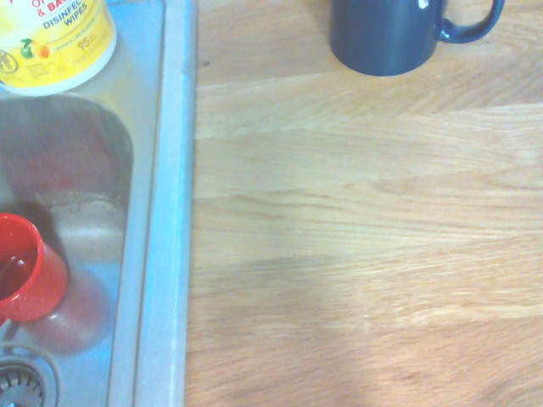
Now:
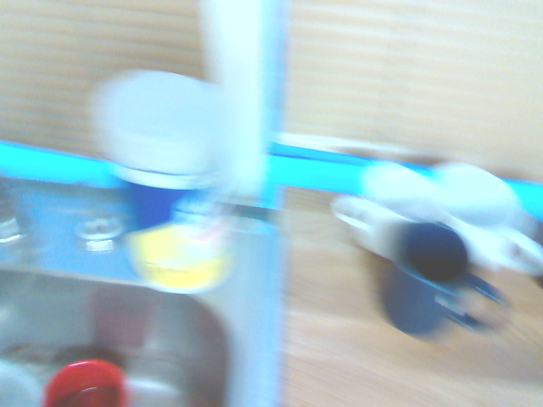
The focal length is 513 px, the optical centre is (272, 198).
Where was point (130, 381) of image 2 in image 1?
[67, 235]
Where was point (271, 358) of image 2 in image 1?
[179, 145]
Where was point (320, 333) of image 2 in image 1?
[246, 103]
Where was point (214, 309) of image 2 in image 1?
[97, 106]
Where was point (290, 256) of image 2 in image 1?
[197, 19]
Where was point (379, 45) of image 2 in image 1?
out of view
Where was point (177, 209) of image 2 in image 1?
out of view
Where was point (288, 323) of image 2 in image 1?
[200, 100]
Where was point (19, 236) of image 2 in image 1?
out of view
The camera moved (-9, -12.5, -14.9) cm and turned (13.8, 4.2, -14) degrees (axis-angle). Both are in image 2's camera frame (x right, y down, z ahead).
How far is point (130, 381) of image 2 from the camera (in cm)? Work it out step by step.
Same point in image 1: (67, 235)
Lens distortion: small
With the camera's turn undone = (67, 235) rotated by (-13.8, -4.2, 14) degrees = (-5, 306)
Disparity in x = -5 - 130 = -135 px
Pixels from centre = -5 - 272 = -277 px
Depth = (focal length * move right - pixels from centre * move ahead) / disparity = (513 * (-9) - (-277) * (-14.9)) / (-135) = (-4617 - 4127.3) / (-135) = -8744.3 / (-135) = 64.8 cm
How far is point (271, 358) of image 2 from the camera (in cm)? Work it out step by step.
Same point in image 1: (179, 145)
Lens distortion: small
With the camera's turn undone = (179, 145) rotated by (-13.8, -4.2, 14) degrees = (141, 242)
Disparity in x = 141 - 271 = -130 px
Pixels from centre = 141 - 272 = -131 px
Depth = (focal length * move right - pixels from centre * move ahead) / disparity = (513 * (-9) - (-131) * (-14.9)) / (-130) = (-4617 - 1951.9) / (-130) = -6568.9 / (-130) = 50.5 cm
